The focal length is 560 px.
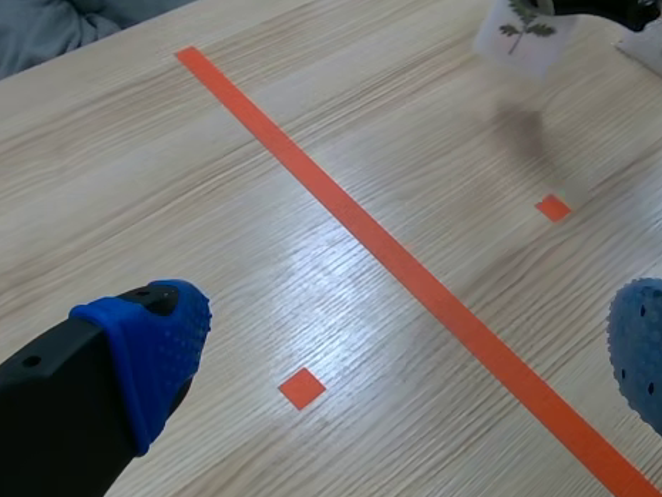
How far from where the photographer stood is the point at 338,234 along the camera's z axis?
0.39 m

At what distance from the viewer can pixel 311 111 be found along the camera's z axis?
46.2 centimetres

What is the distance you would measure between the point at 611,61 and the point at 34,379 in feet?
1.75

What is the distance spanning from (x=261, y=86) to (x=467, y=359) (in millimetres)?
293

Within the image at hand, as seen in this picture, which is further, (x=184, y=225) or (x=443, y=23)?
(x=443, y=23)

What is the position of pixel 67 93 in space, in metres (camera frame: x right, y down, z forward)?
(-0.221, -0.130, 0.490)

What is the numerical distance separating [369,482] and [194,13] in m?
0.46

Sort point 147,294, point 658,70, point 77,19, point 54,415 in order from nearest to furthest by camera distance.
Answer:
point 54,415 < point 147,294 < point 658,70 < point 77,19

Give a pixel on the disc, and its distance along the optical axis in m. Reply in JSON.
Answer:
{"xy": [526, 17], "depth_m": 0.388}

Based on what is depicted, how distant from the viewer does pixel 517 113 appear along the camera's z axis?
1.478 feet

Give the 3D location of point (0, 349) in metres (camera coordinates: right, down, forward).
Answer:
(-0.201, 0.062, 0.348)

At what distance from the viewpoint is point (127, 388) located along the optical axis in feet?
0.30

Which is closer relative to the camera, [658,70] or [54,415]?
[54,415]

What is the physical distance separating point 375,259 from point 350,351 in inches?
2.70

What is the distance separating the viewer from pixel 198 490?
0.29 metres

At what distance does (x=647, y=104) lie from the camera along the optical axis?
0.45 meters

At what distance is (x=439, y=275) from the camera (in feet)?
1.19

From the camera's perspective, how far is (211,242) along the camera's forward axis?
1.272 ft
